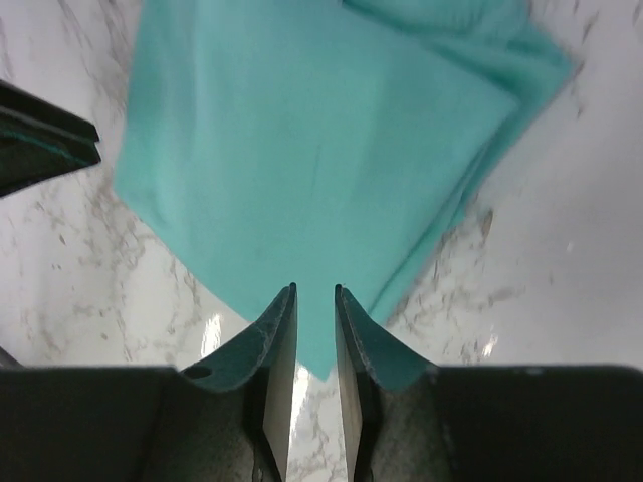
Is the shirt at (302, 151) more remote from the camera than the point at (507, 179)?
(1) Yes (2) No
1

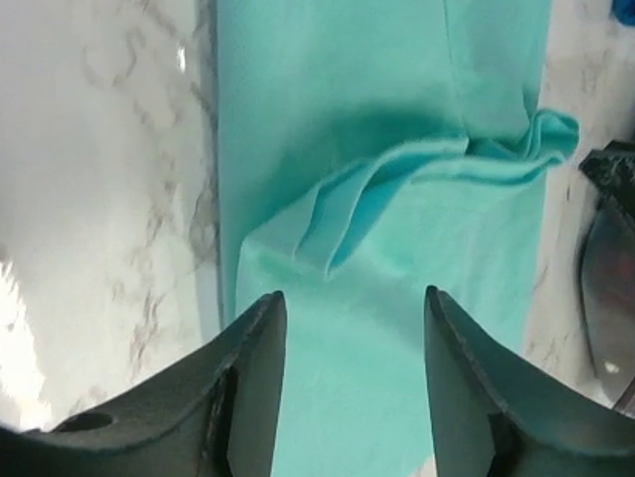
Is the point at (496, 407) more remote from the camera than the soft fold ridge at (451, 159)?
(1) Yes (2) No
2

